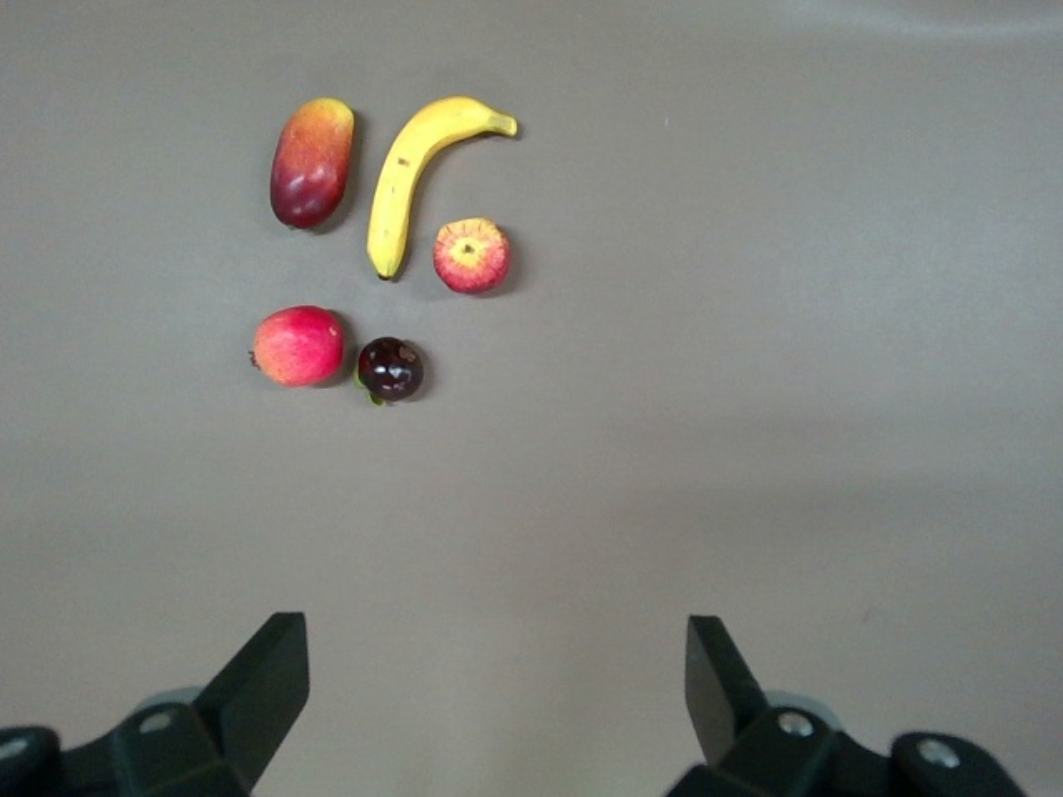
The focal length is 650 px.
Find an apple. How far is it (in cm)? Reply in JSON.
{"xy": [474, 256], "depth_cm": 56.6}
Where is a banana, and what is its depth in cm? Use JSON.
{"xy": [407, 175], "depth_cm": 58.7}
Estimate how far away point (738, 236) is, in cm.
61.8
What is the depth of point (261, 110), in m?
0.62
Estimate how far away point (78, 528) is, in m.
0.66
